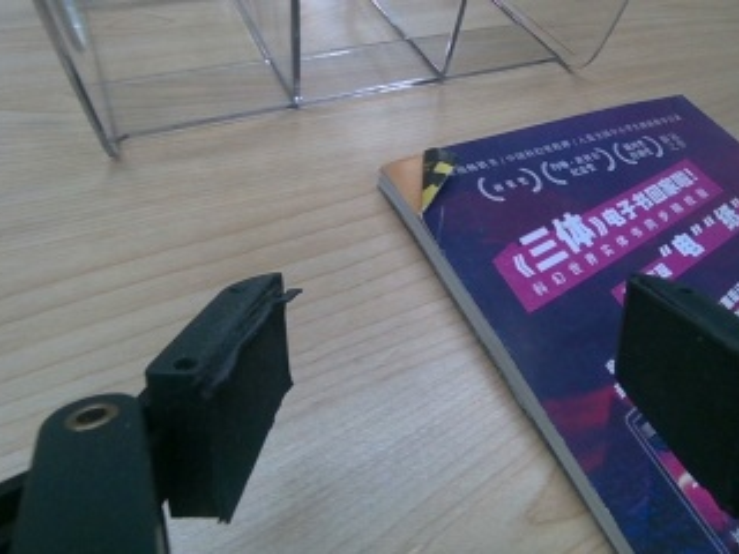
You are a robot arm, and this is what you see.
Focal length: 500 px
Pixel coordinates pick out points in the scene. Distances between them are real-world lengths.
point x=218, y=132 → point x=319, y=273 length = 8.7 cm
point x=107, y=28 distance to camera = 26.1 cm
point x=400, y=310 distance from viewpoint = 17.8 cm
